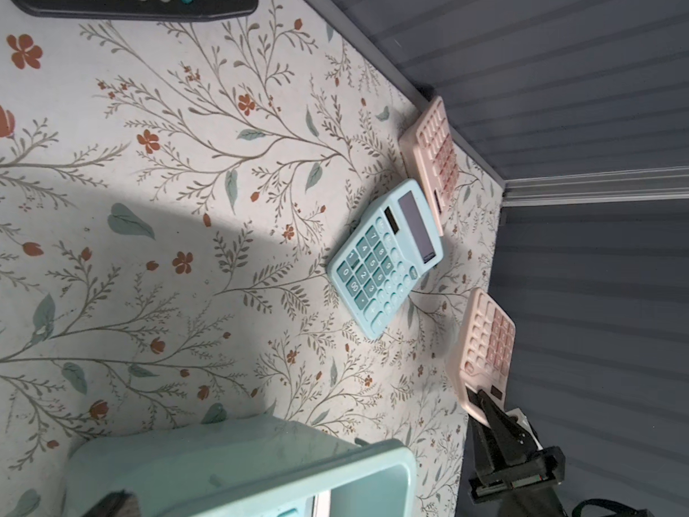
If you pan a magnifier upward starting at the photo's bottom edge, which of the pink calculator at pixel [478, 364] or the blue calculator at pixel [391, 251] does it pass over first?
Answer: The pink calculator
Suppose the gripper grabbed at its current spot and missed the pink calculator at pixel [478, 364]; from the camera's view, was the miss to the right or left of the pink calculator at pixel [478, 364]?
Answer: Left
